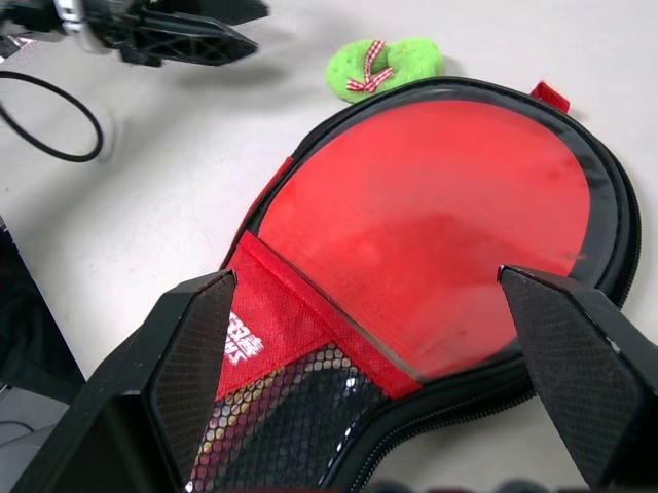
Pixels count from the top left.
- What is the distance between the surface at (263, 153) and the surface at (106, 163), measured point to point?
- 14.6 centimeters
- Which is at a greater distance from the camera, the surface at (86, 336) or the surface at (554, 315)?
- the surface at (86, 336)
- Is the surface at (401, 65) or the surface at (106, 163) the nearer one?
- the surface at (401, 65)
